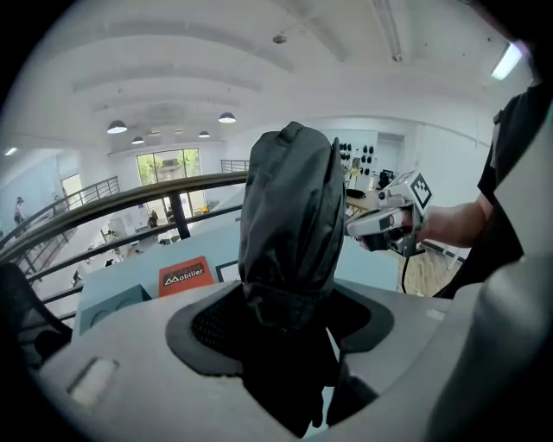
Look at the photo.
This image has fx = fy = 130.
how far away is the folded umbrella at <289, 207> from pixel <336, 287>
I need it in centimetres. about 7.4cm
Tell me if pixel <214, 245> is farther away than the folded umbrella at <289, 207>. yes
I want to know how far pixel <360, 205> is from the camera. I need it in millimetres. about 1224mm
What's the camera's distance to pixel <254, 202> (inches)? about 3.8in
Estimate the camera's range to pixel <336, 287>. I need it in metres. about 0.091m
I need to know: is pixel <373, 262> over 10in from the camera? yes
